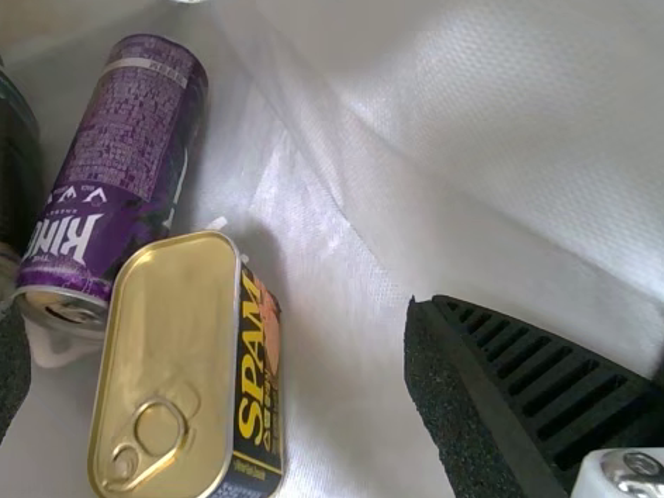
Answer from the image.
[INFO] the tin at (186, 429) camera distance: 0.186 m
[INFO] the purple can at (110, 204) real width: 0.055 m
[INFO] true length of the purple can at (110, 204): 0.155 m
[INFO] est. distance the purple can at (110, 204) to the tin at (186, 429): 0.104 m
